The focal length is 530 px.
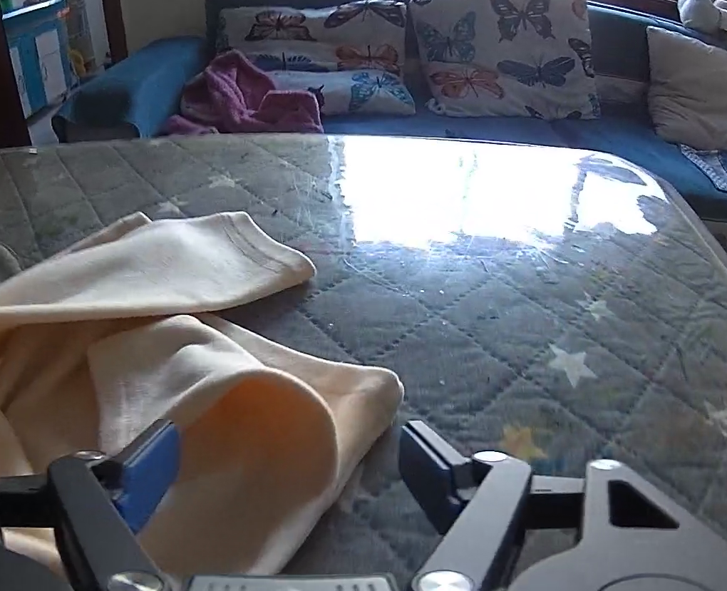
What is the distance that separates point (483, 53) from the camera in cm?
150.3

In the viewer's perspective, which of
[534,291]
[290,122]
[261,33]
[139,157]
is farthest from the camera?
[261,33]

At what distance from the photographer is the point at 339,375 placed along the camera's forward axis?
0.220m

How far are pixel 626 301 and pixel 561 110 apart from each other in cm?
145.6

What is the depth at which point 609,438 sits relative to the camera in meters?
0.212

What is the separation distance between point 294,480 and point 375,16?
5.295ft

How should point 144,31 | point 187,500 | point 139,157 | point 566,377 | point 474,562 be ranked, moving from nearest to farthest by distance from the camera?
point 474,562
point 187,500
point 566,377
point 139,157
point 144,31

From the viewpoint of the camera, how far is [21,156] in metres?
0.461

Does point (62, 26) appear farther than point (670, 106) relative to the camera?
Yes

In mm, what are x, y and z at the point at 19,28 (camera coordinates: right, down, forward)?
(-1809, -1491, 2167)

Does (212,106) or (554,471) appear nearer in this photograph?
(554,471)

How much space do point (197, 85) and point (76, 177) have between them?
105.5cm

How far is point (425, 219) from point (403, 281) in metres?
0.072

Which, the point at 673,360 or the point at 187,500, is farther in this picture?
the point at 673,360

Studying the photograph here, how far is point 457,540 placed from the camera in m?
0.069

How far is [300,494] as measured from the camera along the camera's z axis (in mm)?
162

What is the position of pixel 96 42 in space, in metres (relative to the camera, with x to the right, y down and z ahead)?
(-2.013, -2.009, 3.419)

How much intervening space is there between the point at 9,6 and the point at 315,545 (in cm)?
374.2

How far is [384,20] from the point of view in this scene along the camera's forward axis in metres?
1.495

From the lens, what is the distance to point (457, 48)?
1.506 meters

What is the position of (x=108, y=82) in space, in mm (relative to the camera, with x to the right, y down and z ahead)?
(-603, -527, 1109)

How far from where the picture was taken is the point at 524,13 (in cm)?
145.3

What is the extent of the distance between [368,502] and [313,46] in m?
1.557
